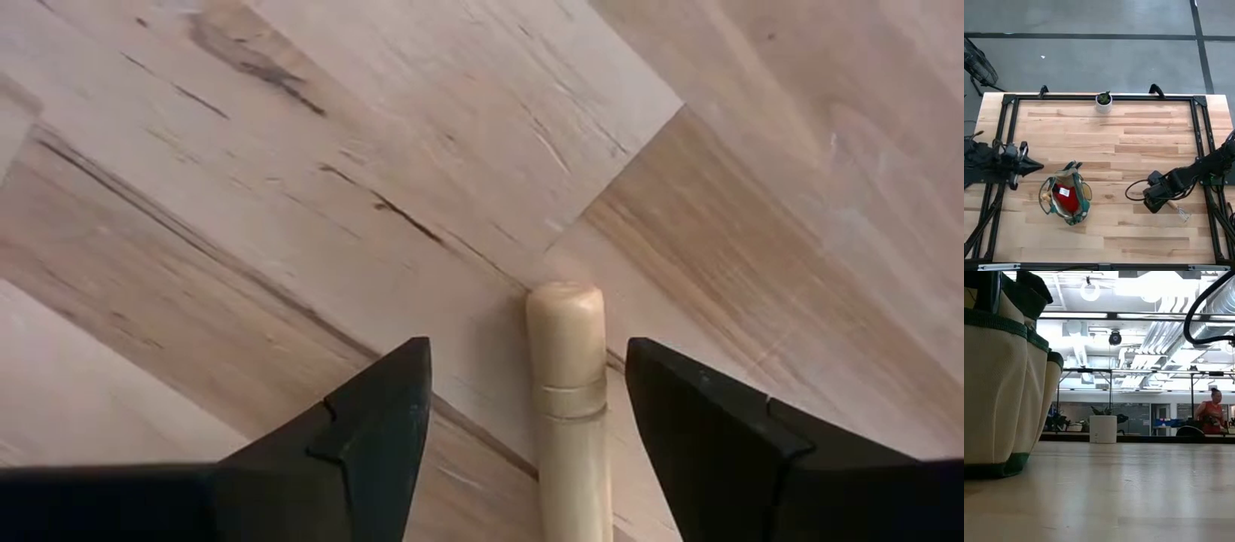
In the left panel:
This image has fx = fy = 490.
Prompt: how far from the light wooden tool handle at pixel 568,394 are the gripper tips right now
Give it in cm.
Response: 1.1 cm

